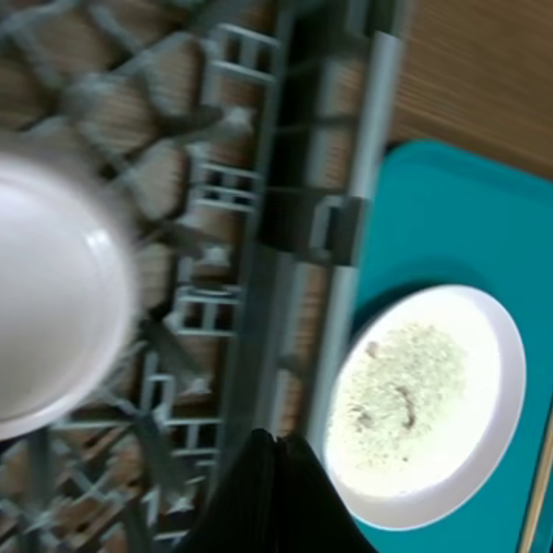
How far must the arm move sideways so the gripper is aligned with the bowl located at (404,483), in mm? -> Maybe 98 mm to the right.
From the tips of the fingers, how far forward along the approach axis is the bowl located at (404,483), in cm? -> Roughly 20.4 cm.
